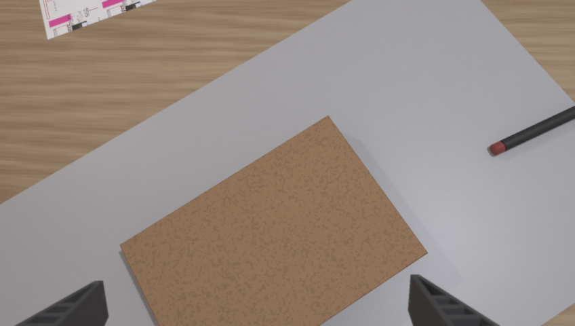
Q1. Distance of the pen located at x=533, y=131 from the lens?
(A) 6.2 in
(B) 13.5 in
A1. B

Q2. I need to know if the point at x=423, y=156 is closer than 8 in to the camera.
(A) No
(B) Yes
A2. A

Q3. How much distance separates the camera from the point at x=267, y=261?
(A) 12.5 in
(B) 6.1 in
A3. A

Q4. Report the point-to-point distance between the point at x=364, y=91 and the pen located at x=533, y=131.
(A) 12.7 in
(B) 8.2 in
(C) 5.3 in
(D) 3.4 in
A4. C

Q5. If you measured from the camera, would the point at x=506, y=93 or the point at x=206, y=284 be closer?
(A) the point at x=506, y=93
(B) the point at x=206, y=284
A5. B

Q6. Estimate the camera's range to the box located at x=275, y=241.
(A) 12.6 in
(B) 24.5 in
A6. A

